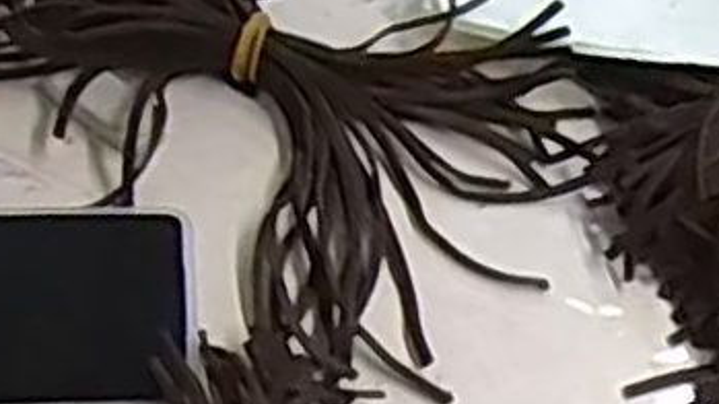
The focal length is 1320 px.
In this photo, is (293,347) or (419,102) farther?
(419,102)

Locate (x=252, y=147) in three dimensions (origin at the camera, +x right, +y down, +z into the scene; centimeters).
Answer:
(-3.9, -2.0, 48.3)

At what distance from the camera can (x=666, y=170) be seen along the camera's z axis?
0.465 meters

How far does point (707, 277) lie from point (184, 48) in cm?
20.1

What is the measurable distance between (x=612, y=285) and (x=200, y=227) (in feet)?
0.474

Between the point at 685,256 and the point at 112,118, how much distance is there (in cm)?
20.6

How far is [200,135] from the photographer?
48.1cm

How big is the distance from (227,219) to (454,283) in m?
0.081

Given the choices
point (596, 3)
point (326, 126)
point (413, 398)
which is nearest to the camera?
point (413, 398)

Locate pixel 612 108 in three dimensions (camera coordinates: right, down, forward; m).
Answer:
(0.095, -0.035, 0.503)

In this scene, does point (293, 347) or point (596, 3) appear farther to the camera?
point (596, 3)

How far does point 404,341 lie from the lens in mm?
440

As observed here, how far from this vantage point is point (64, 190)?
0.458m

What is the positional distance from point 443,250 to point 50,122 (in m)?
0.149

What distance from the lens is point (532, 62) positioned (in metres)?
0.505

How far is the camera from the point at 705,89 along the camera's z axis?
1.574ft

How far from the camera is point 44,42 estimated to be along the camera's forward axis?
47.5 cm

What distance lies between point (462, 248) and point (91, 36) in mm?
154

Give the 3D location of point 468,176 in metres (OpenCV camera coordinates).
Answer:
(0.040, -0.009, 0.489)

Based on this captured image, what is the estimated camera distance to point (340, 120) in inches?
19.16

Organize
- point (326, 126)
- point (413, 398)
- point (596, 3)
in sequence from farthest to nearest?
point (596, 3) > point (326, 126) > point (413, 398)

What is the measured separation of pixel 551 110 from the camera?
0.508 metres
